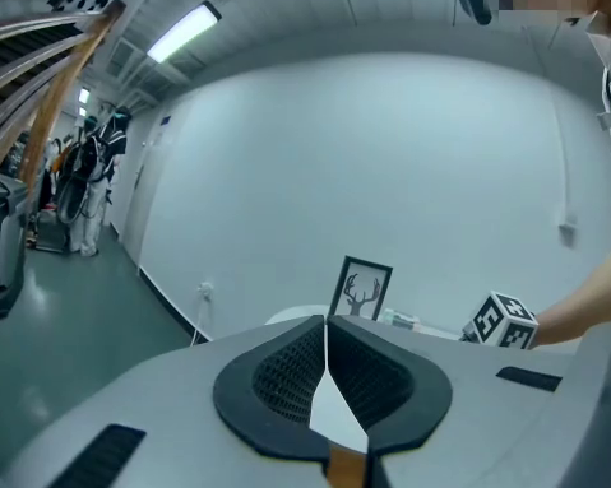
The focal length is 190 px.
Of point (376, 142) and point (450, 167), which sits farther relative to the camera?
point (376, 142)

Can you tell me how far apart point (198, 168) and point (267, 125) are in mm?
678

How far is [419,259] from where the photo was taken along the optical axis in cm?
70.1

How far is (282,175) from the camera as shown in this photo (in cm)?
100.2

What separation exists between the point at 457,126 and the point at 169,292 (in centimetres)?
217.8

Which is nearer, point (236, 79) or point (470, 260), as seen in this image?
point (470, 260)

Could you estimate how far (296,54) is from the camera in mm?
1061

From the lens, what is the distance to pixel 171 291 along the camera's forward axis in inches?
55.01

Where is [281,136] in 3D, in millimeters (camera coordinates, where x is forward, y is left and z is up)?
(1030, 151, 628)

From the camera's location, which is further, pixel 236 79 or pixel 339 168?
pixel 236 79

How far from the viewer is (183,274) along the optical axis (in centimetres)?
132.7

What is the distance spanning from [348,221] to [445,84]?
89.8 centimetres

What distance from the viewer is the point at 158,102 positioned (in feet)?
7.107

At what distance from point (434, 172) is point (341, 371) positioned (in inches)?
34.24

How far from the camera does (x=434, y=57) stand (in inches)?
25.69

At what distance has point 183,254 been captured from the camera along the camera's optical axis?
4.397 ft

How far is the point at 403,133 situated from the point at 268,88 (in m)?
1.033

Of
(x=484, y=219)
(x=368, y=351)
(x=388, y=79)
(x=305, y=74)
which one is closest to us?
(x=368, y=351)

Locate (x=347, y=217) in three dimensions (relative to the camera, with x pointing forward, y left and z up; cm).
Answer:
(83.7, -18.7, 11.8)

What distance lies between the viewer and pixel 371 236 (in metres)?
0.787

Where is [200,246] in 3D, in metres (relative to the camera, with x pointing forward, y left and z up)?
(1.248, 0.713, -0.028)

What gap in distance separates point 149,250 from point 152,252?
7.3 cm

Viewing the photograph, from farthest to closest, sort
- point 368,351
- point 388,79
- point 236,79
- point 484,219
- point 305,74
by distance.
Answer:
point 236,79, point 305,74, point 388,79, point 484,219, point 368,351
